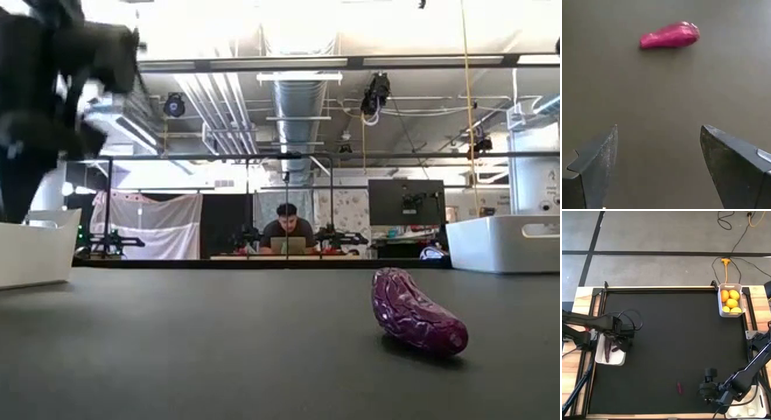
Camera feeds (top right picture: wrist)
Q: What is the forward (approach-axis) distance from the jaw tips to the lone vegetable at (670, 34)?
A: For the fingertips to be even with the lone vegetable at (670, 34), the arm must advance 10.7 cm.
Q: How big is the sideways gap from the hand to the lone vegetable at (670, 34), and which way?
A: To be in line with the lone vegetable at (670, 34), the fingertips should slide 1.3 cm right.
